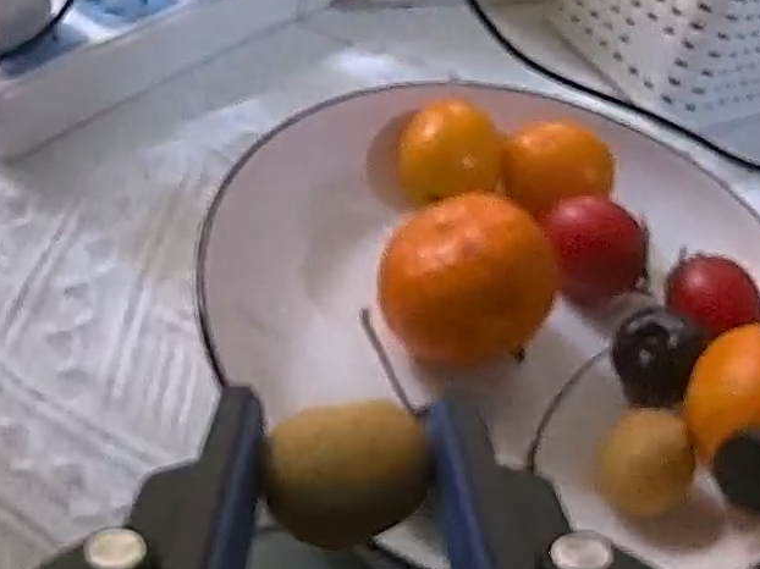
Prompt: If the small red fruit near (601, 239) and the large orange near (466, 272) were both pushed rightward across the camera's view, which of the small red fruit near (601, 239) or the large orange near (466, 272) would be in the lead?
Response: the small red fruit

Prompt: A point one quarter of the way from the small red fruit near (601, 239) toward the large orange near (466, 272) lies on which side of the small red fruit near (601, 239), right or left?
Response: left

